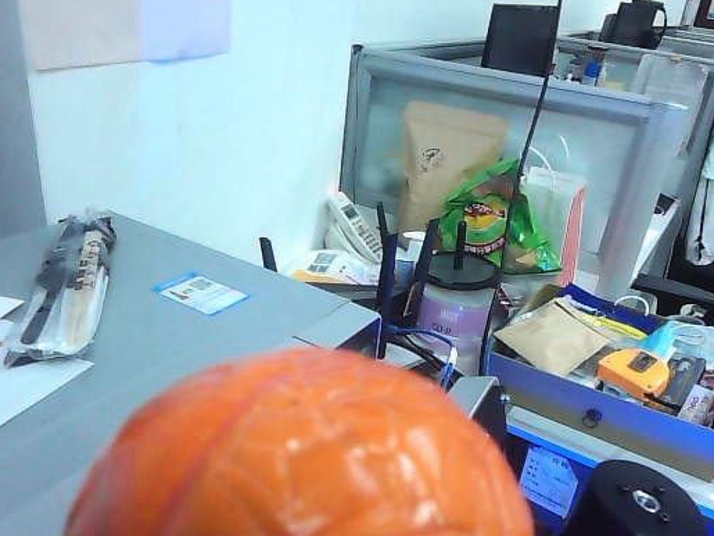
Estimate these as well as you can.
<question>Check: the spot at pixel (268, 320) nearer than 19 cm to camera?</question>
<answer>No.</answer>
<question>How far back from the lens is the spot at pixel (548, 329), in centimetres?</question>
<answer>86.5 cm.</answer>
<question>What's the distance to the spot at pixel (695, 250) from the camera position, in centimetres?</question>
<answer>216.1 cm.</answer>
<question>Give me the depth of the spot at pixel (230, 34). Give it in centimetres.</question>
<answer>85.4 cm.</answer>
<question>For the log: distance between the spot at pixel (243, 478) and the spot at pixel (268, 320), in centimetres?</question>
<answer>40.0 cm.</answer>
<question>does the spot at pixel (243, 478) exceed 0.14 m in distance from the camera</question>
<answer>No.</answer>
